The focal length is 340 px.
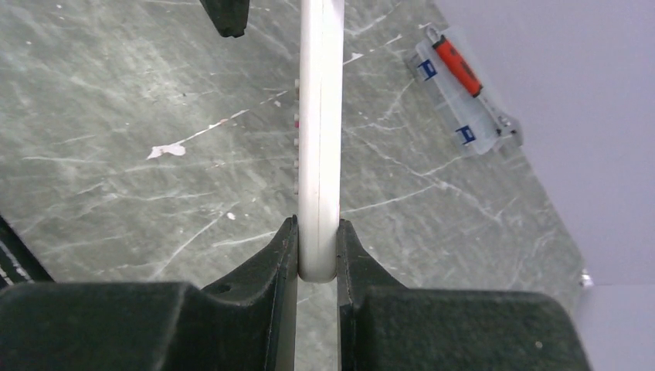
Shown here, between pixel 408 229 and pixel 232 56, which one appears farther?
pixel 408 229

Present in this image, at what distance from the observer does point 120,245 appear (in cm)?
26.8

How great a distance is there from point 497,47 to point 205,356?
28.24 inches

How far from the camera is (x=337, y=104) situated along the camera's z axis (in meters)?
0.128

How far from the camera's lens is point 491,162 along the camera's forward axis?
60.6cm

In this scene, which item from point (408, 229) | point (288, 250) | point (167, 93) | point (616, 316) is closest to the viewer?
point (288, 250)

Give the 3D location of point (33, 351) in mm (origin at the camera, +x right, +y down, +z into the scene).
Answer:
(-26, 15, 29)

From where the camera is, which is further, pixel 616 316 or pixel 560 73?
pixel 616 316

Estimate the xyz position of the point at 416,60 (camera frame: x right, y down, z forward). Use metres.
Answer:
(0.131, -0.193, 0.525)

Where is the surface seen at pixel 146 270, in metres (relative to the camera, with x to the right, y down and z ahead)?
(-0.154, 0.071, 0.273)

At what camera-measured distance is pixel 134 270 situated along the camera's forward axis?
26.8 cm

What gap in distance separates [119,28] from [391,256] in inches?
14.91

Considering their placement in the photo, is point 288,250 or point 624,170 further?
point 624,170

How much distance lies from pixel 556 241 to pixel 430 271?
0.385 m

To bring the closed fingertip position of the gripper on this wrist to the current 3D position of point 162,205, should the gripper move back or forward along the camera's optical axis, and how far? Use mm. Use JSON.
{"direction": "forward", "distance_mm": 143}

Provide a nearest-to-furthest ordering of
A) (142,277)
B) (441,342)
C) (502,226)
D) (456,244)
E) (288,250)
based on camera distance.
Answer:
1. (441,342)
2. (288,250)
3. (142,277)
4. (456,244)
5. (502,226)

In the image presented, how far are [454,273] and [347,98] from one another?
288 mm

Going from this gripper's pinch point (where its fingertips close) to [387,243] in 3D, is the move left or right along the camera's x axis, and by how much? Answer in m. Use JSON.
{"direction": "right", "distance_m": 0.073}

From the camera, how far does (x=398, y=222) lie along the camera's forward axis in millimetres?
442

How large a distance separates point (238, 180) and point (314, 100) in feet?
0.754

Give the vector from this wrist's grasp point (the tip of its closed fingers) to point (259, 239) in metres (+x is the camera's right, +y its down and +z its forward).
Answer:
(-0.068, 0.037, 0.183)

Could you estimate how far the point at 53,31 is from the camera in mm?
281

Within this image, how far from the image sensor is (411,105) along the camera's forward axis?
0.521m

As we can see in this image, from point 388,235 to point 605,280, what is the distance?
0.601m

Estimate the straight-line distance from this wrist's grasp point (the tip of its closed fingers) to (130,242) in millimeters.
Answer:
204

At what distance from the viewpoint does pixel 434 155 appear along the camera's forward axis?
1.705ft

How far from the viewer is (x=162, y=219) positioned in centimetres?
29.0
